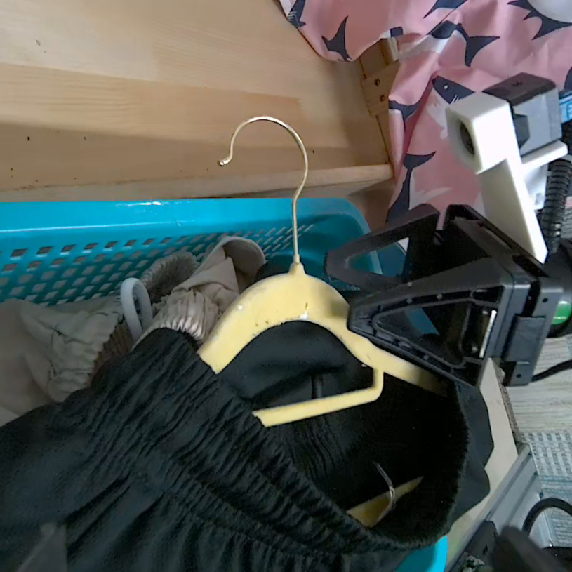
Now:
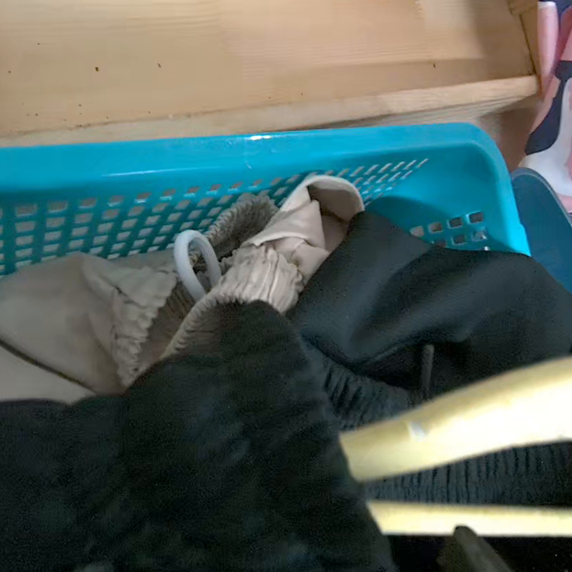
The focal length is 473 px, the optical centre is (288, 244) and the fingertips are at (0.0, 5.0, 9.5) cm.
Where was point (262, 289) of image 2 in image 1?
[198, 322]
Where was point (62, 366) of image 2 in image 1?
[6, 401]
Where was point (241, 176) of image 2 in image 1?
[170, 232]
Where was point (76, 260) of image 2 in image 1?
[13, 306]
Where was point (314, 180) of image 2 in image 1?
[228, 239]
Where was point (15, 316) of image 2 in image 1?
out of view
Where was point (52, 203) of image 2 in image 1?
[14, 250]
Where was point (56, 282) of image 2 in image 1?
out of view
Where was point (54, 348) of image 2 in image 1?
out of view
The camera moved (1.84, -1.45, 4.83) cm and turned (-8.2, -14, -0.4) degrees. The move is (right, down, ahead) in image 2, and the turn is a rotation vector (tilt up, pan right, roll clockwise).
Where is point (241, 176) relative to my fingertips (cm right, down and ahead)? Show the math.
Match in image 1: (170, 232)
Lens distortion: small
Corrected for the turn = (170, 232) rotated by (8.2, 14, 0.4) degrees = (288, 164)
Parallax in x = 288 − 241 = 47 px
Pixels from centre = 288 − 288 = 0 px
Depth = (focal length × move right − pixels from centre × move ahead) / parallax = (473 × 1.84 − 0 × 4.83) / 47 = (870.32 − 0) / 47 = 870.32 / 47 = 18.5 cm
Right of the camera ≈ -1.8 cm
Down from the camera ≈ -2.5 cm
From the fingertips = (right, down, depth) − fingertips = (-1.8, -2.5, 18.5) − (0.0, 5.0, 9.5) = (-1.8, -7.5, 9.0) cm
Would closing now pinch that exact spot? no
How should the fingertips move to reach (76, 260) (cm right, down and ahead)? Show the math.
Match in image 1: (13, 306)
Lens distortion: small
Corrected for the turn = (13, 306) rotated by (8.2, 14, 0.4) degrees = (152, 234)
Parallax in x = 152 − 76 = 76 px
Pixels from centre = 152 − 288 = -136 px
Depth = (focal length × move right − pixels from centre × move ahead) / parallax = (473 × 1.84 − (-136) × 4.83) / 76 = (870.32 − (-656.88)) / 76 = 1527.2 / 76 = 20.1 cm
Right of the camera = (x − centre x) × depth / focal length = (76 − 288) × 20.1 / 473 = -9.0 cm
Down from the camera = (y − centre y) × depth / focal length = (260 − 244) × 20.1 / 473 = 0.7 cm
From the fingertips = (right, down, depth) − fingertips = (-9.0, 0.7, 20.1) − (0.0, 5.0, 9.5) = (-9.0, -4.3, 10.6) cm
Would closing now pinch that exact spot? no
